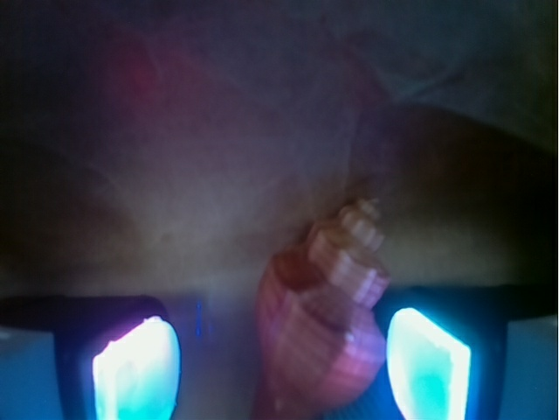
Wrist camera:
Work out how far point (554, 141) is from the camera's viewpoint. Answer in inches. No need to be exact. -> Roughly 3 inches.
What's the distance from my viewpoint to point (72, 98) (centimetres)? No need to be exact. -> I'd estimate 7 centimetres.
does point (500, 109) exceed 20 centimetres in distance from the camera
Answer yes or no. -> no
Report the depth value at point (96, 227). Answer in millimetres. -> It's roughly 78 millimetres from the lens.
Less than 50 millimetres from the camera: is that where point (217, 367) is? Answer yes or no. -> no
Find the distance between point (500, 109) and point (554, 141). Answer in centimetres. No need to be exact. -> 2 centimetres
